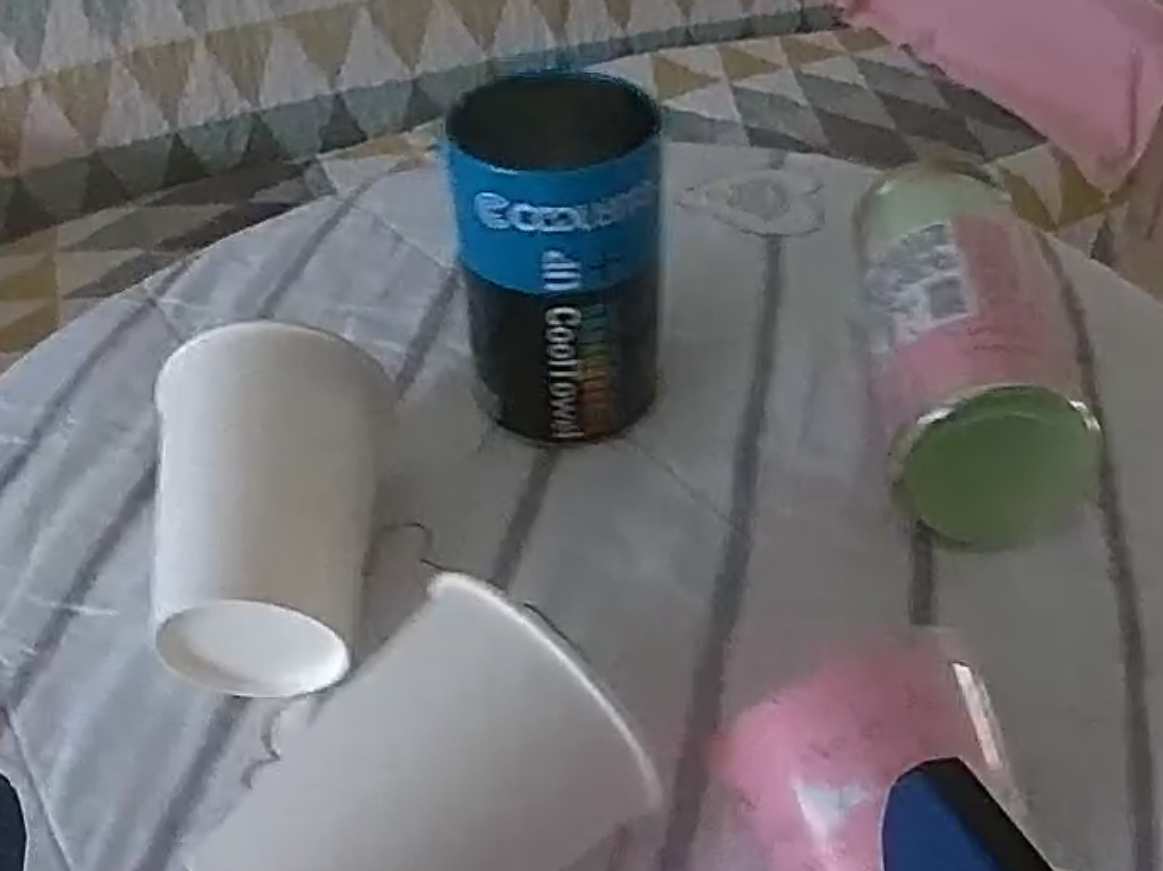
If a tool sweeps the pink cup at [811, 762] rightward in the camera image, does the pink cup at [811, 762] get closer to the white paper cup at [473, 755]?
Answer: No.
Should the camera swing left or right to carry the pink cup at [811, 762] away from the centre of the view?
Answer: Left.
